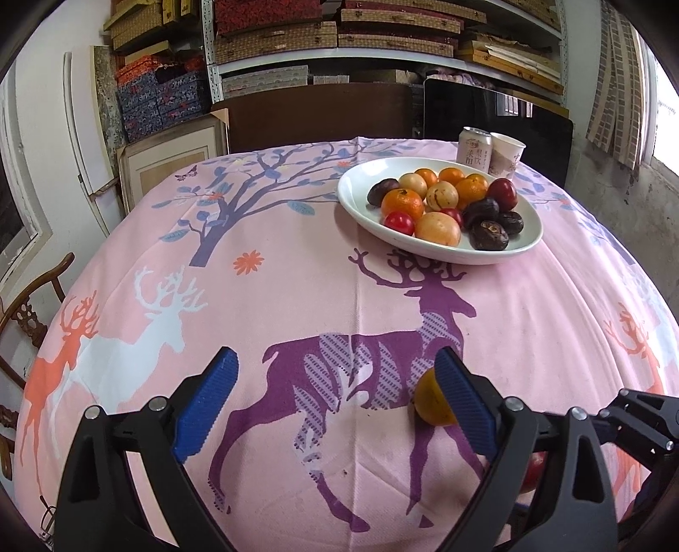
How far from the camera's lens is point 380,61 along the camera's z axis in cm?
90.1

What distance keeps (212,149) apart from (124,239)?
0.876m

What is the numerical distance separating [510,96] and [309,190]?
1.209 meters

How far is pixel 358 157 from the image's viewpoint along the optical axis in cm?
45.9

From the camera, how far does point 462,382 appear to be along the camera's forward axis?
84 mm

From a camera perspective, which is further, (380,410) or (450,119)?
(450,119)

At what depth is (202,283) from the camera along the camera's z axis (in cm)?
23.0

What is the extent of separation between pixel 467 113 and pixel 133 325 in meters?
1.294

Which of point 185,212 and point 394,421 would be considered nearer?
point 394,421

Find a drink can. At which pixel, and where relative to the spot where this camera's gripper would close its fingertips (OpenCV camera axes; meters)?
(474, 146), offset (0.239, -0.263, 0.229)

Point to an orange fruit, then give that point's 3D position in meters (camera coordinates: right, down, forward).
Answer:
[428, 403], at (0.050, 0.066, 0.122)

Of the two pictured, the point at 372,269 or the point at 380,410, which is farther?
the point at 372,269

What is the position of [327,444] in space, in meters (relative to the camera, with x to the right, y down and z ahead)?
(-0.004, 0.094, 0.128)

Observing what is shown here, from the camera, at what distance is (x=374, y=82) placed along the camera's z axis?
888 millimetres

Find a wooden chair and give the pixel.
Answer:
(30, 314)

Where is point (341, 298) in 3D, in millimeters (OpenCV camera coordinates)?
(5, 15, 209)

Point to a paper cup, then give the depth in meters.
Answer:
(506, 153), 0.354 meters

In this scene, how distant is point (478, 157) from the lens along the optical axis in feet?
1.211

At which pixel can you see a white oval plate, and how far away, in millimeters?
[360, 199], 309 millimeters

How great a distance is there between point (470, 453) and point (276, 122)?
1.209 metres

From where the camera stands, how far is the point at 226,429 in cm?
13.2

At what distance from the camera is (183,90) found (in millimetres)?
858
